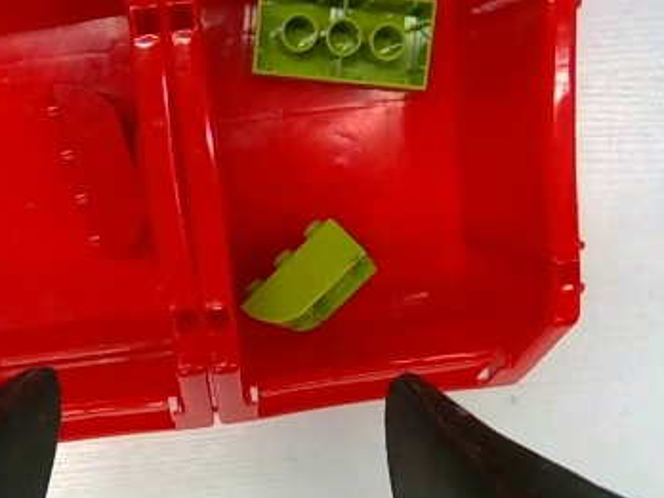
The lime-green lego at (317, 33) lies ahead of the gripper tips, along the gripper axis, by 15.5cm.
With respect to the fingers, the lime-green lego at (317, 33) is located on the right.
